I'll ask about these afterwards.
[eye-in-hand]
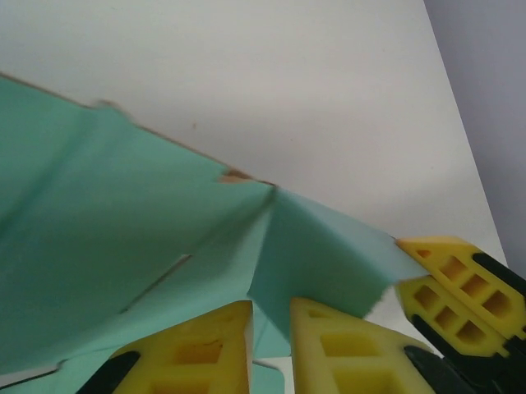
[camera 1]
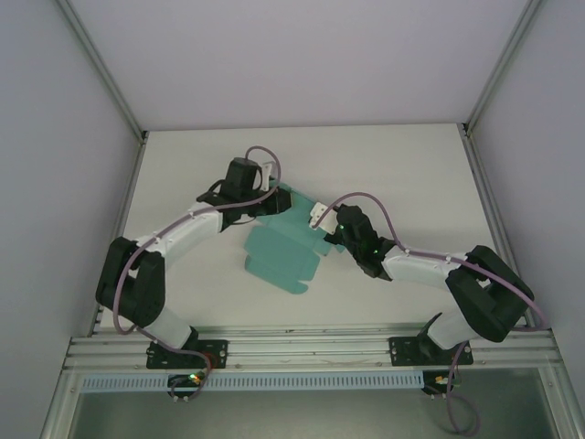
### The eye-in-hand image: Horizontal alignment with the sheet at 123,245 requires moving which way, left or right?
Left.

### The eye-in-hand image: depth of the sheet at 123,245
About 212 mm.

